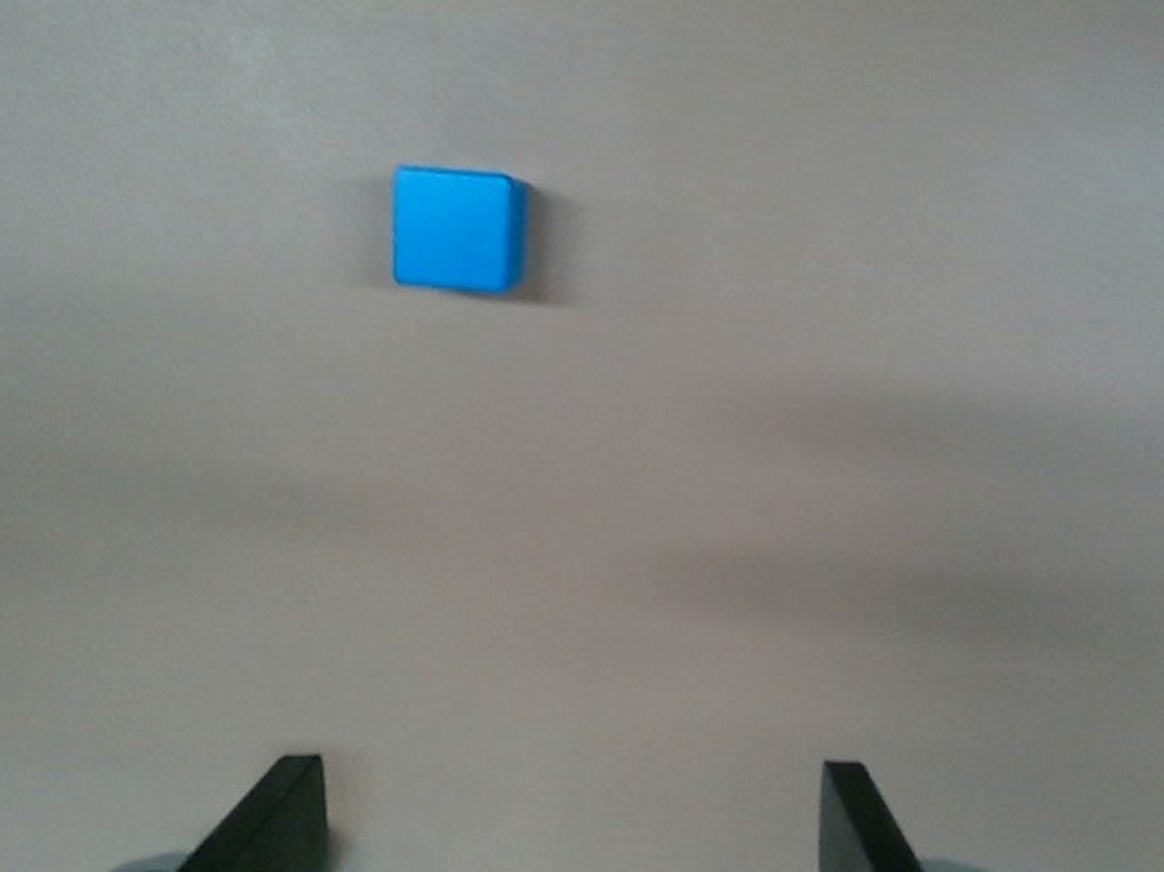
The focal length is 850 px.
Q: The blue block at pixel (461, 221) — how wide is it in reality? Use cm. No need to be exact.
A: 5 cm
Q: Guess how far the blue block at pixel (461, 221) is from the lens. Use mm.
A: 351 mm
